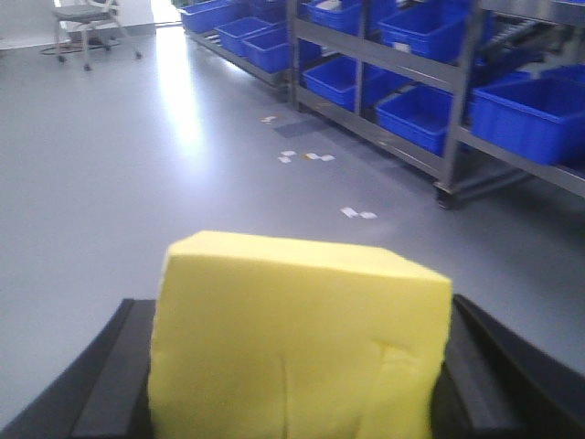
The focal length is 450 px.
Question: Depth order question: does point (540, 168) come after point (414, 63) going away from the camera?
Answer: No

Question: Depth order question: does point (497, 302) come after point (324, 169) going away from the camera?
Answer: No

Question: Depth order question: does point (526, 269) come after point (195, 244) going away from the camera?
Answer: Yes

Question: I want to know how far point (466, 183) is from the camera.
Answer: 2.02 m from the camera.

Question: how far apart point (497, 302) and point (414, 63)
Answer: Roughly 1.06 m.

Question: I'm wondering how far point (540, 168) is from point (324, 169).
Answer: I get 1.05 m.

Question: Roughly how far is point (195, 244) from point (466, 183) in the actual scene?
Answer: It comes to 2.10 m.

